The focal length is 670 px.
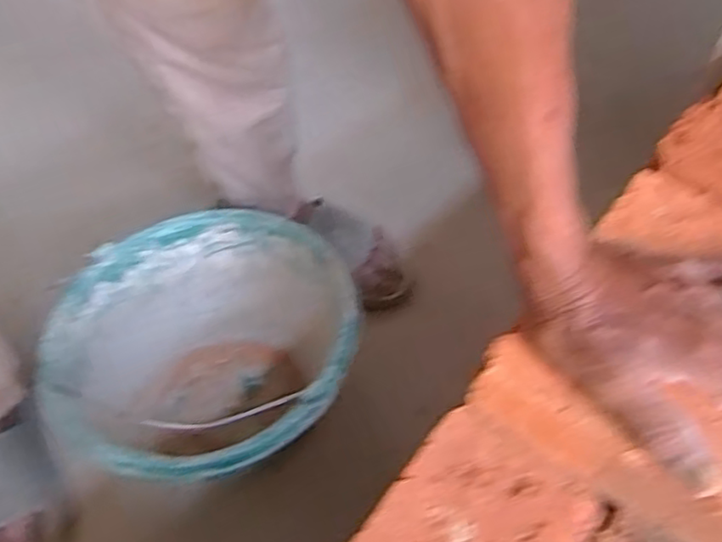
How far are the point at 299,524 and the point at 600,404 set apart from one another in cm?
52.7

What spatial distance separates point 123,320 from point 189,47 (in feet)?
0.974

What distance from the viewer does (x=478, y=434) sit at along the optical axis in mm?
382

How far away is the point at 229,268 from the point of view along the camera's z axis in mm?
705

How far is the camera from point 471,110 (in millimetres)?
296

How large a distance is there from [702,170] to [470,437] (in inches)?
9.37

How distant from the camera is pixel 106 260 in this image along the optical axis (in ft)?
2.086

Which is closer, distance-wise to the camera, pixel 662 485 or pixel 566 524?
pixel 662 485

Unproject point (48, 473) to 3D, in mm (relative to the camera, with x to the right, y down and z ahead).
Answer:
(-309, 200, 661)

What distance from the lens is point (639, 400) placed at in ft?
1.073

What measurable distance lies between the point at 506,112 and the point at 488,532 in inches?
8.50

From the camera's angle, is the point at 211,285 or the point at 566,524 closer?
the point at 566,524

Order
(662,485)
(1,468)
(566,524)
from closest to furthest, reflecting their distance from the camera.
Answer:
1. (662,485)
2. (566,524)
3. (1,468)

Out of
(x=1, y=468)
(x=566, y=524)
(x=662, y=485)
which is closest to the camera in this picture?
(x=662, y=485)

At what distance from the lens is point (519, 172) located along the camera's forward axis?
0.302 meters

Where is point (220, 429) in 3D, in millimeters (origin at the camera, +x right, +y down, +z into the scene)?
(-149, 168, 708)

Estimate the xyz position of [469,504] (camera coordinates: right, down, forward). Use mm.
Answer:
(58, 126, 361)

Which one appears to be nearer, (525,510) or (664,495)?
(664,495)

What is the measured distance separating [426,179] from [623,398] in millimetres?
1379

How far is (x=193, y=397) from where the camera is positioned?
29.39 inches

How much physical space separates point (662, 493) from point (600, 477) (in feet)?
0.101

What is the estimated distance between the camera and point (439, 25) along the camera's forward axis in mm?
268

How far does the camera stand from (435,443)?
0.383 m
